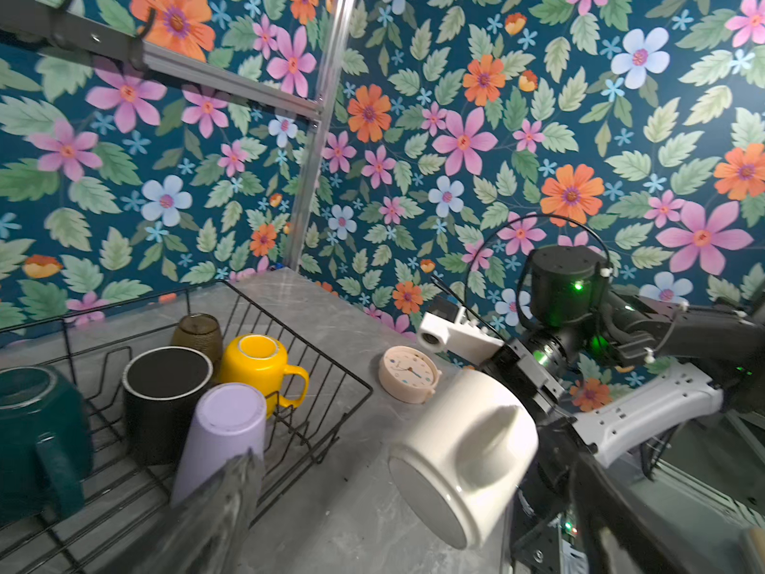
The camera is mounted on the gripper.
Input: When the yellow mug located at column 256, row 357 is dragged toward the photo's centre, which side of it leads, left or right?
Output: right
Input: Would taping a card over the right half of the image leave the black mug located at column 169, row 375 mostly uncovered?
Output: yes
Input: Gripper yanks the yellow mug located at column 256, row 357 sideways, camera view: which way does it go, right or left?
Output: right
